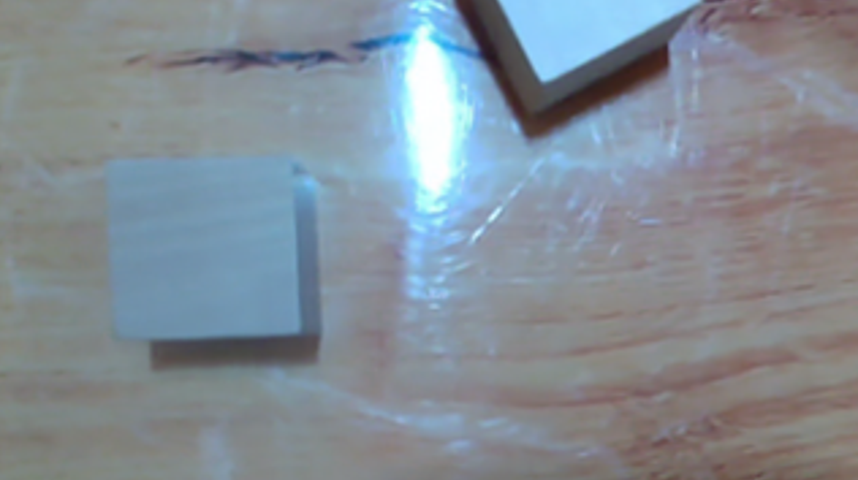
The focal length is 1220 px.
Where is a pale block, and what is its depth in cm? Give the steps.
Position in the image: (210, 215)
Edge pixels: (210, 160), (216, 337)
Size in pixels = √((216 - 210)² + (337 - 160)²) = 177 px
True size ≈ 2.8 cm
Distance = focal length × true size / size in pixels = 1220 × 2.8 / 177 = 19.3 cm
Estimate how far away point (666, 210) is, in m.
0.228
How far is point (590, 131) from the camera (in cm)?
22.7
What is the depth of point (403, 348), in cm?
22.7
